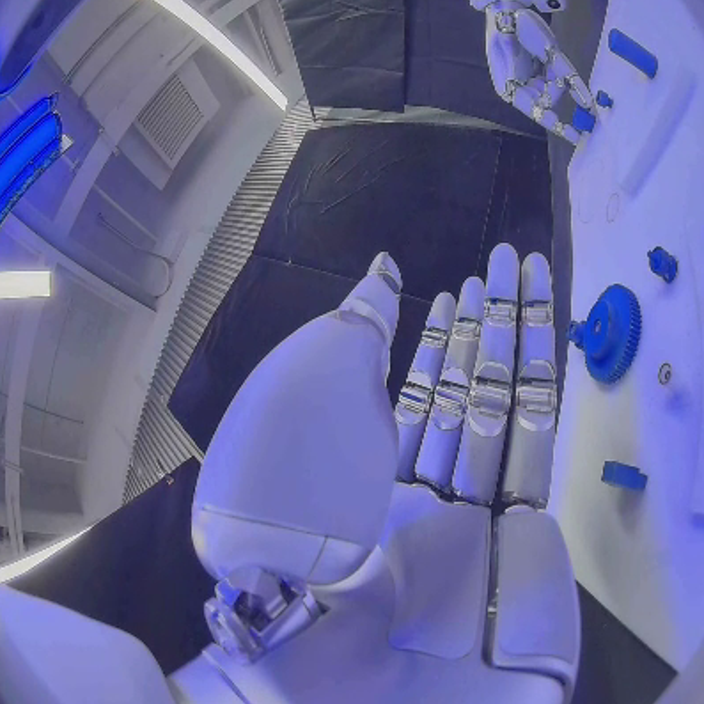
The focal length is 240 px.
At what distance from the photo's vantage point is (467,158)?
80.2 centimetres

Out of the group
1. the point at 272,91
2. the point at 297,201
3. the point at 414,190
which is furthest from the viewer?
the point at 272,91

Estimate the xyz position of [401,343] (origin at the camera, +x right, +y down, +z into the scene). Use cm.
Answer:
(14.7, -2.1, 70.5)

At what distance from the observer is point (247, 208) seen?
47.68 inches

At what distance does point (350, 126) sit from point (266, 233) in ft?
2.142

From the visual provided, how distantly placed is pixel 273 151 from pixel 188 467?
147.8cm

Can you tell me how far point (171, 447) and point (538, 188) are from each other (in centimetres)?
186.8

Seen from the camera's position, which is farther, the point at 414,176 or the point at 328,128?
the point at 328,128

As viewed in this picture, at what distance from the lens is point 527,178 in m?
0.692

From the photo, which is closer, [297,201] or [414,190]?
[414,190]

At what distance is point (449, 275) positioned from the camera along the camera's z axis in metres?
0.705

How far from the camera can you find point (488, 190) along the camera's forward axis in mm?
733

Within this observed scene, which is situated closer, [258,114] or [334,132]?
[334,132]

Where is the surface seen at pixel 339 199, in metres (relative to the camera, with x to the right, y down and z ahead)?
(-0.057, -0.522, 0.952)

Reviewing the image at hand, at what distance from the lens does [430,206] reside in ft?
2.606

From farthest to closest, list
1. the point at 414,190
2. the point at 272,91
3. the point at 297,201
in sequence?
the point at 272,91 → the point at 297,201 → the point at 414,190

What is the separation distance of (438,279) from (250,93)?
1.957 meters

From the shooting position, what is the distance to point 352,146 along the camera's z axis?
3.379ft

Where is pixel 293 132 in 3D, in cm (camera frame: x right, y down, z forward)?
(-39.3, -112.9, 128.5)

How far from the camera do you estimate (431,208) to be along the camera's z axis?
0.792 metres

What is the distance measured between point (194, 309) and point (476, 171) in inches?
57.98

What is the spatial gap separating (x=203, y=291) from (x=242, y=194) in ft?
1.786

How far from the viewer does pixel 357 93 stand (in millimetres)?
988
